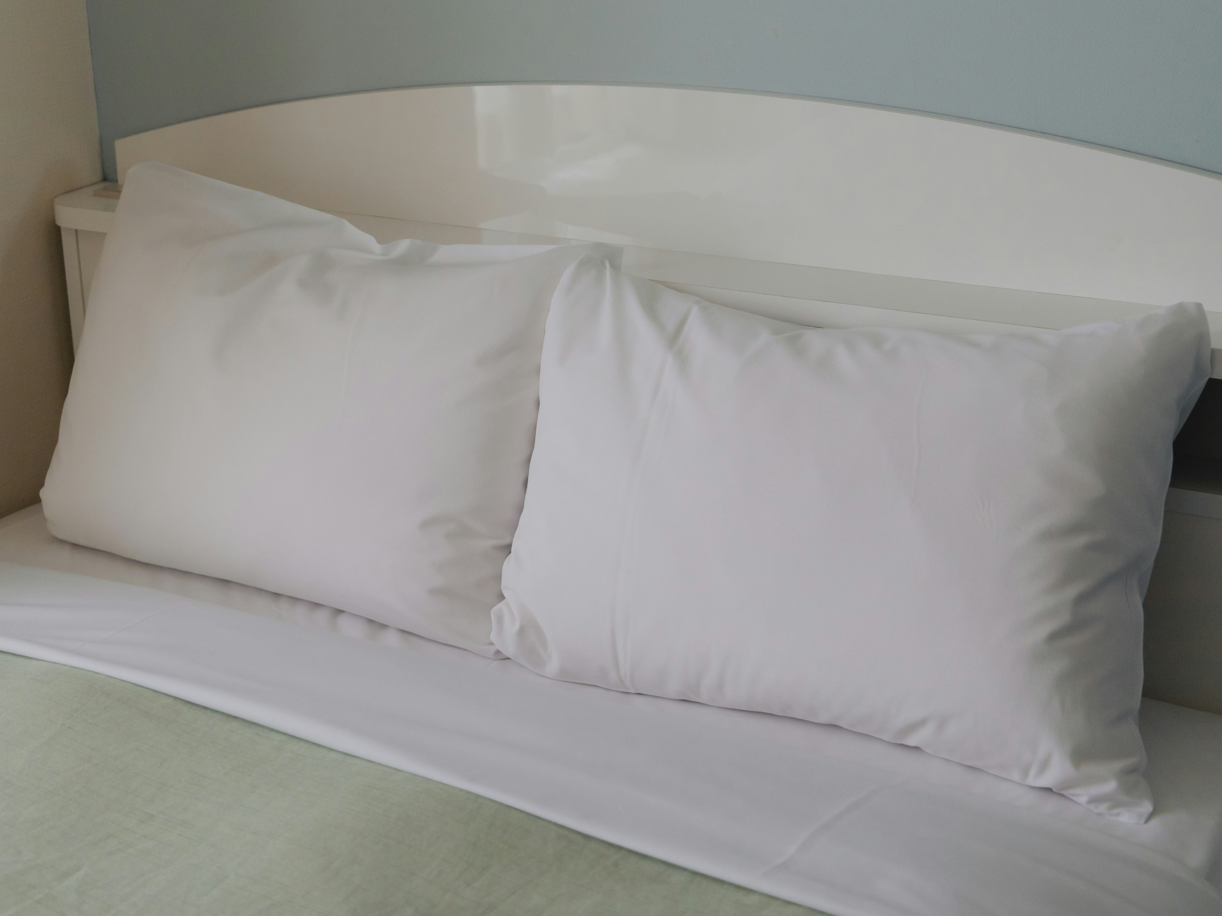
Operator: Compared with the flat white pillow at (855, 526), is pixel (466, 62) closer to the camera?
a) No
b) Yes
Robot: a)
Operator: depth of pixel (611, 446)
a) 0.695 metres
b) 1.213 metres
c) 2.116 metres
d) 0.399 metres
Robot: c)
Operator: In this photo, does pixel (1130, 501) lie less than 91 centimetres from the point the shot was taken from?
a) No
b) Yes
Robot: a)
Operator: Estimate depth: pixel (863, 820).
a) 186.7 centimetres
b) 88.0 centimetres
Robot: a)
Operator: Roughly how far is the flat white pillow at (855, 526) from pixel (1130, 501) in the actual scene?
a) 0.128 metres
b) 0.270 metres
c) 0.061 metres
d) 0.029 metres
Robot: b)
